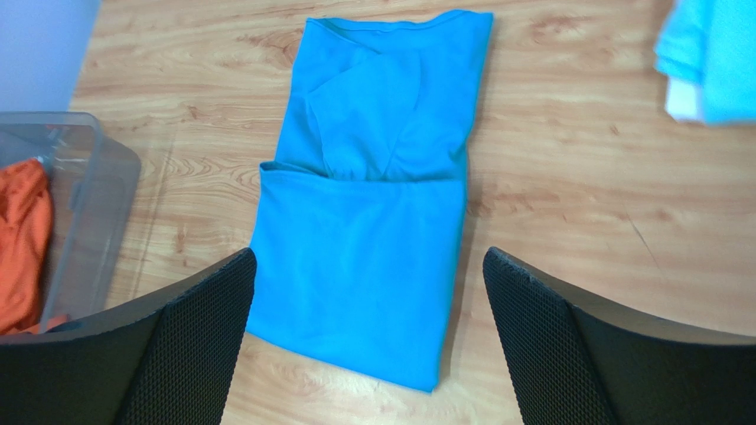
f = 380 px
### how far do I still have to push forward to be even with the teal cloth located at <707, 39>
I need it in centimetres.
Roughly 19.9 cm

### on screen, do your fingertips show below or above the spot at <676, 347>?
Above

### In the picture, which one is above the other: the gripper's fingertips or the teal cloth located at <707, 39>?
The teal cloth located at <707, 39>

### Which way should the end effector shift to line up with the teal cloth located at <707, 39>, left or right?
Right

